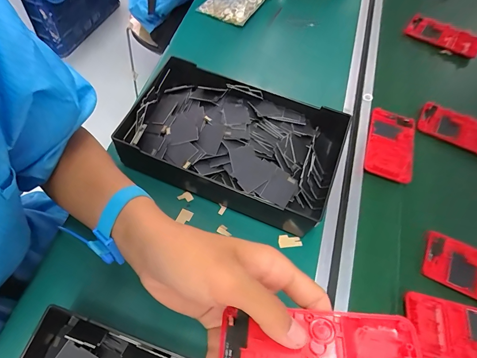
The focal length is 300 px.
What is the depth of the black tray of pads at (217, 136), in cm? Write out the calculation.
Endpoints: (126, 114), (332, 182)
True span ≈ 28.1 cm
Span in pixels = √((332 - 126)² + (182 - 114)²) = 217 px
Depth = focal length · true span / span in pixels = 300 · 28.1 / 217 = 38.8 cm
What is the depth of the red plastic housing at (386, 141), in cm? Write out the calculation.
Endpoints: (389, 111), (389, 180)
True span ≈ 9.9 cm
Span in pixels = 180 - 111 = 69 px
Depth = focal length · true span / span in pixels = 300 · 9.9 / 69 = 43.0 cm
